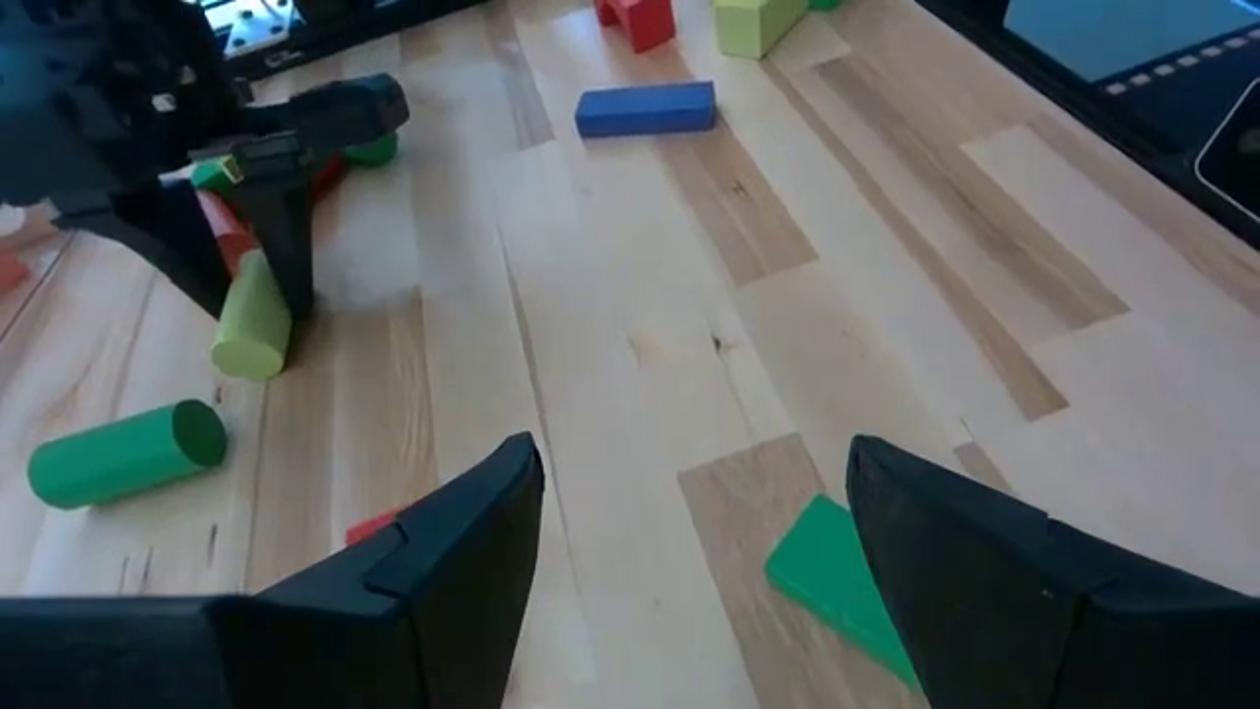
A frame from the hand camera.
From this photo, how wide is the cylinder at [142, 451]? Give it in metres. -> Roughly 0.029 m.
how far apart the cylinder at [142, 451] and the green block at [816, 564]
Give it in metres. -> Roughly 0.257 m.
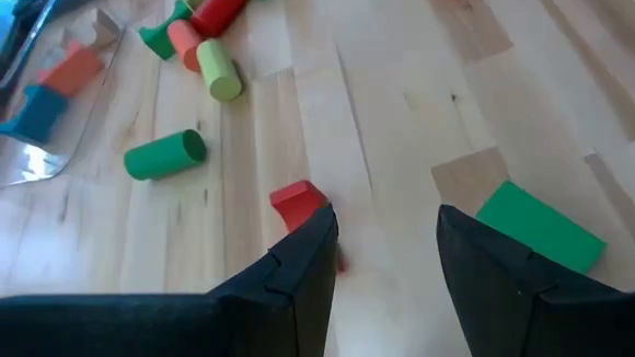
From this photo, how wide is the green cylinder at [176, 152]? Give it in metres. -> Roughly 0.030 m.
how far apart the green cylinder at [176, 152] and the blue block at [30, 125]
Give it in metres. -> Roughly 0.234 m.
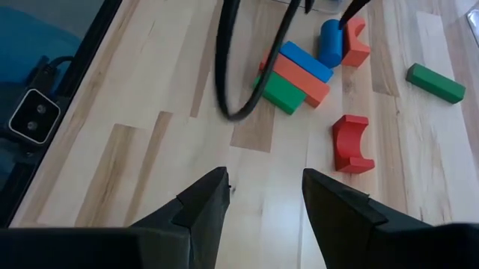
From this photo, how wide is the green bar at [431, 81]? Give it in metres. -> Roughly 0.027 m.
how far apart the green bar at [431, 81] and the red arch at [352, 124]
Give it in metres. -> Roughly 0.158 m.
